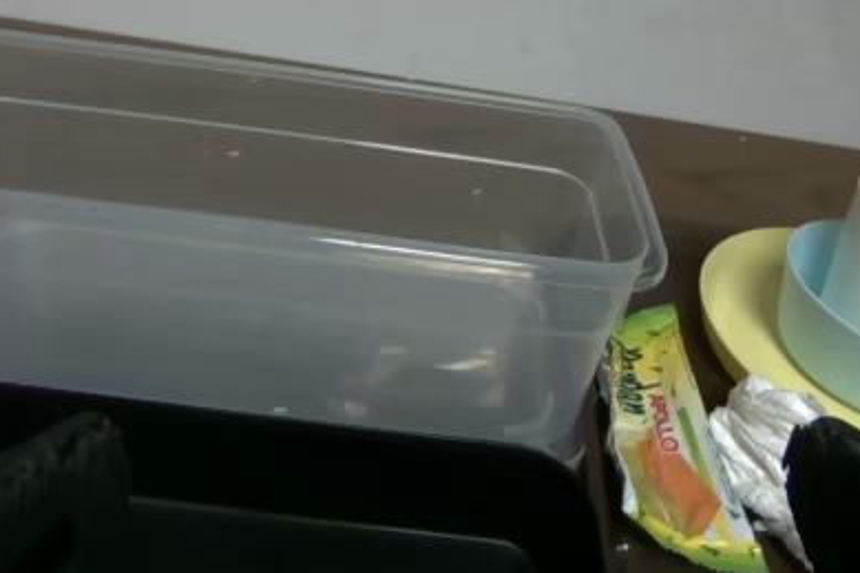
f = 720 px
Operator: Which of the image's two halves, right or left, should you print if you want the white tissue in the print?
Robot: right
Operator: If something struck the white tissue on its right as seen in the photo, would the white tissue move toward the middle or the edge of the frame?
Robot: the middle
Operator: Stitching this image onto the right end of a panorama, would the yellow-green snack wrapper sit nearer the stitch line than the far edge?
Robot: no
Operator: If a wipe transition reveals the image starting from the left edge, is the gripper revealed after or before the yellow-green snack wrapper?
Robot: before
